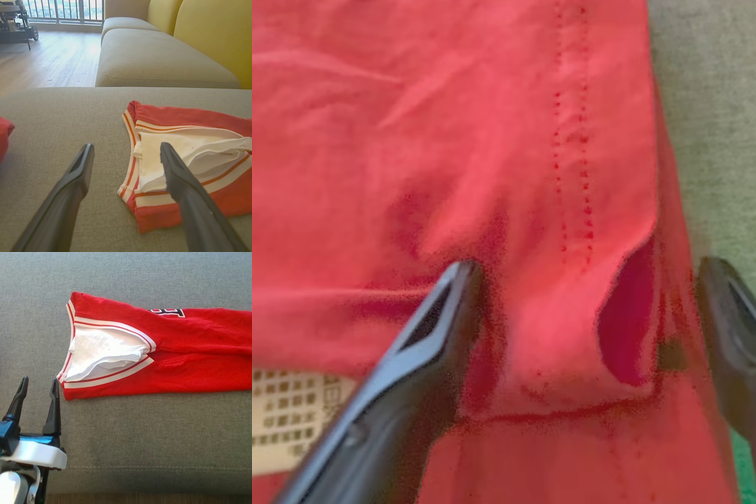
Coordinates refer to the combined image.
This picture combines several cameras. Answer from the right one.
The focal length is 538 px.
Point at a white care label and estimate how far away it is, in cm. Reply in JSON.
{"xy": [269, 423], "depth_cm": 10.1}
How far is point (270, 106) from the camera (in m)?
0.126
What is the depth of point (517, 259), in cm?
10.6
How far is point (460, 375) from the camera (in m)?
0.084
